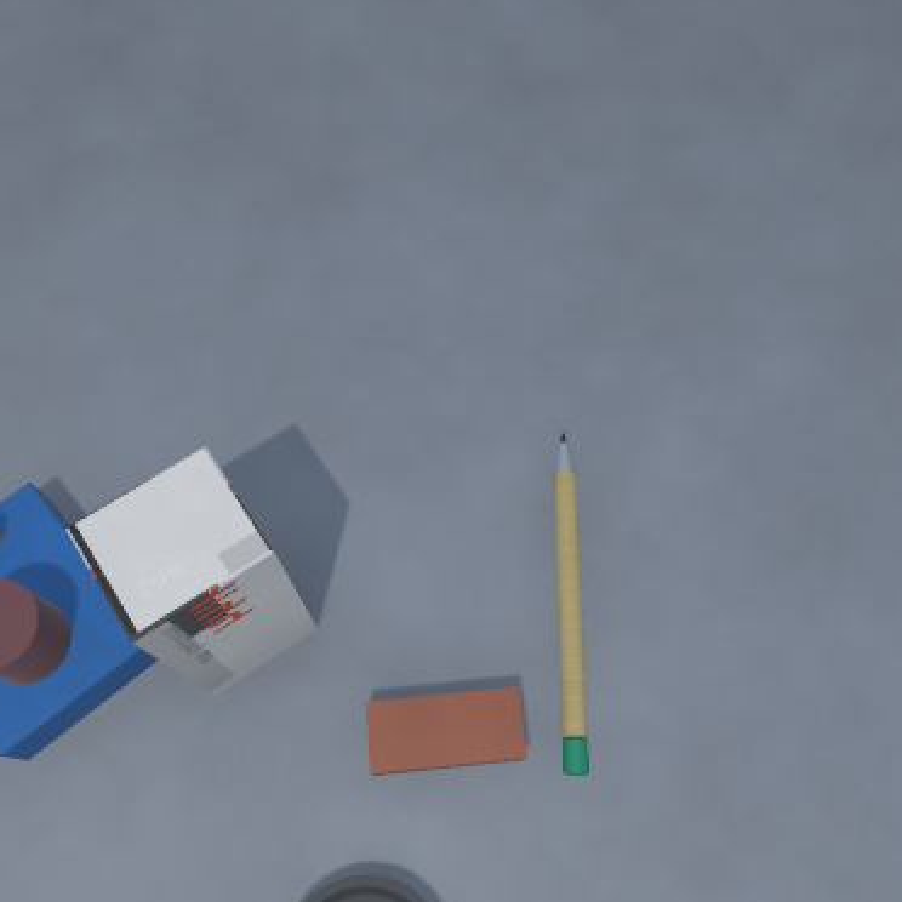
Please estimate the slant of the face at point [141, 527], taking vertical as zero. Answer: 90°
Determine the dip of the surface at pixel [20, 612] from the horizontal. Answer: 1°
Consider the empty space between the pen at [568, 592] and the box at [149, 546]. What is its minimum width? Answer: 3.5 inches
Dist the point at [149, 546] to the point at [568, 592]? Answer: 6.1 inches
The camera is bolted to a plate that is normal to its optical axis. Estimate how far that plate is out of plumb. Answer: 67°
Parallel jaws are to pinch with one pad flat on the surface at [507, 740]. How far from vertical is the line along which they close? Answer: 0°
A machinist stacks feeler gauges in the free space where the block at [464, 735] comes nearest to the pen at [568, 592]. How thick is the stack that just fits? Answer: 0.5 inches
